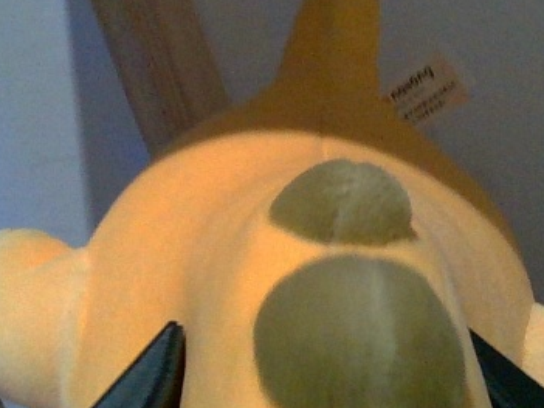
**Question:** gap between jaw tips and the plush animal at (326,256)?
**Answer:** 3 cm

